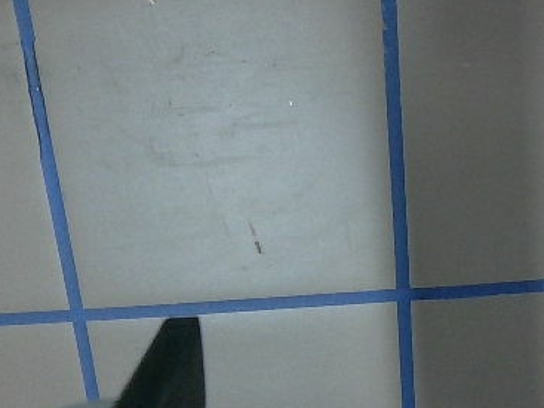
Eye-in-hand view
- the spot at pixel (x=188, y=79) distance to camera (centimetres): 47
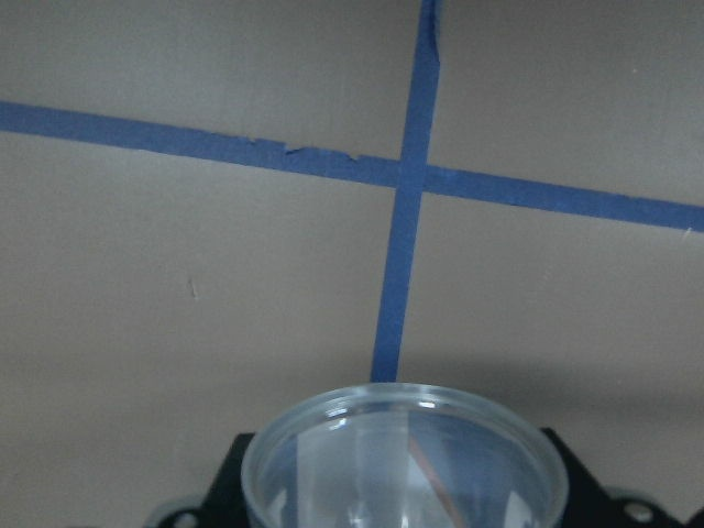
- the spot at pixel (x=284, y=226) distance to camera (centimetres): 18
